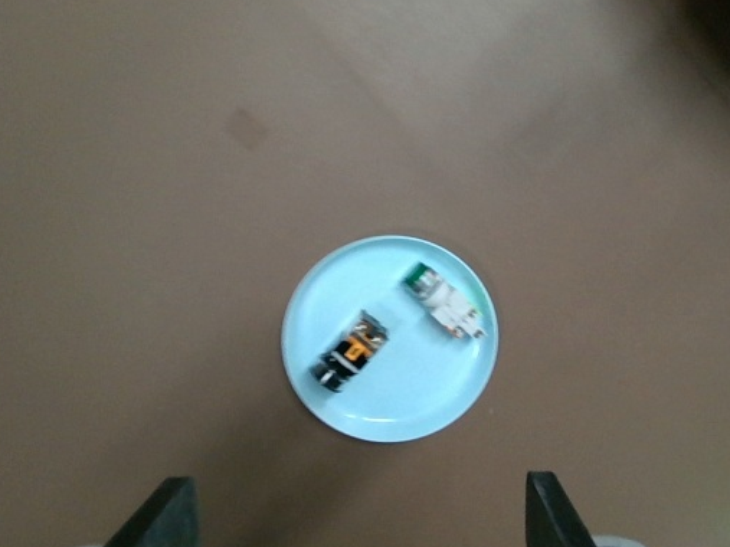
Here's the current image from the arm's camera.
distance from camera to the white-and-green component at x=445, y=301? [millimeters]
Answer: Estimated at 457 millimeters.
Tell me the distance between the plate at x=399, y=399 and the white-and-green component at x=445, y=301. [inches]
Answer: Around 4.2 inches.
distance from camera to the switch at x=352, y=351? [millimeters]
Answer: 462 millimeters, roughly.
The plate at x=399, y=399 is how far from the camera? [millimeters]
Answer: Estimated at 503 millimeters.
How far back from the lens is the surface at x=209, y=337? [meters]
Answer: 0.491 meters.
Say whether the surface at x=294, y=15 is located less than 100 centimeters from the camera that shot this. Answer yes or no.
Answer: yes
